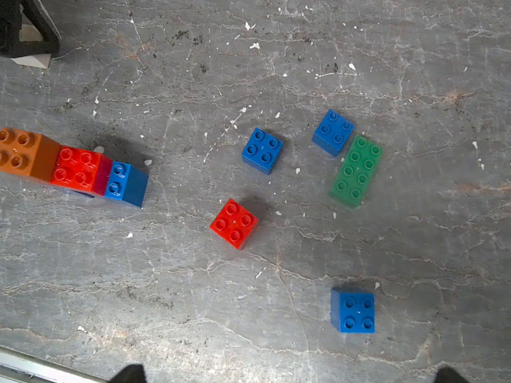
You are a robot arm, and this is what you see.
Which side of the gripper, left or right, faces toward the red square brick seen at column 234, row 224 in the camera image? -> Left.
To get closer to the red square brick seen at column 234, row 224, which way should the gripper slide sideways in the camera's view, right or left? -> Left.
